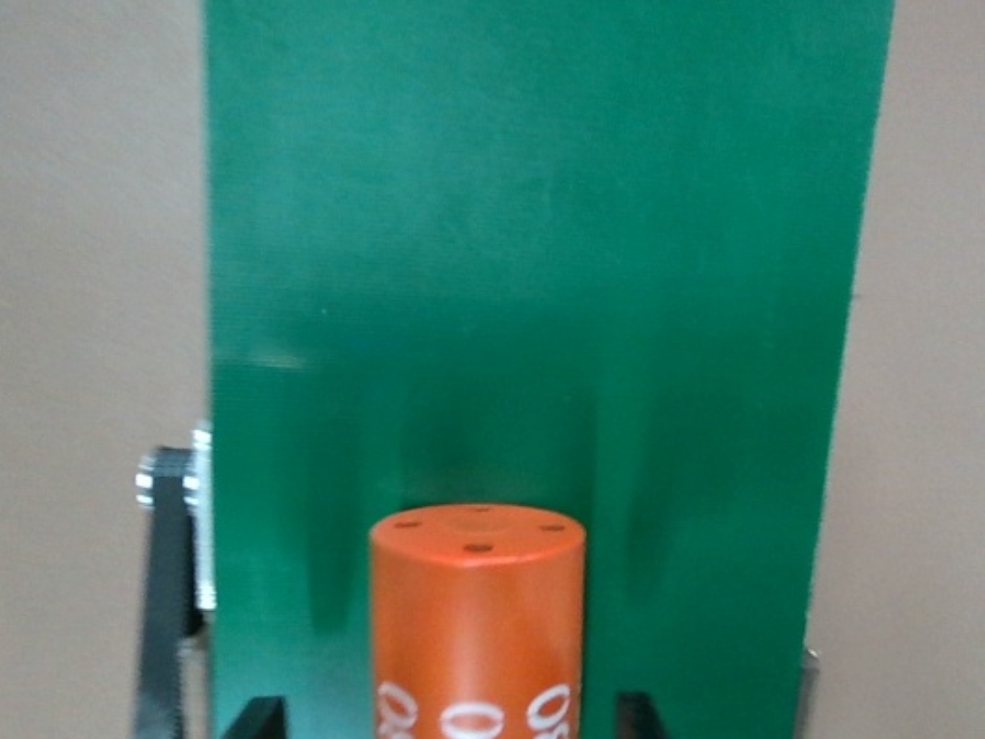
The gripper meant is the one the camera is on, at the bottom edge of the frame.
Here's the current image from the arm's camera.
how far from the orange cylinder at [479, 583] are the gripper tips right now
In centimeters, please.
I'd put it at 5.5 cm.
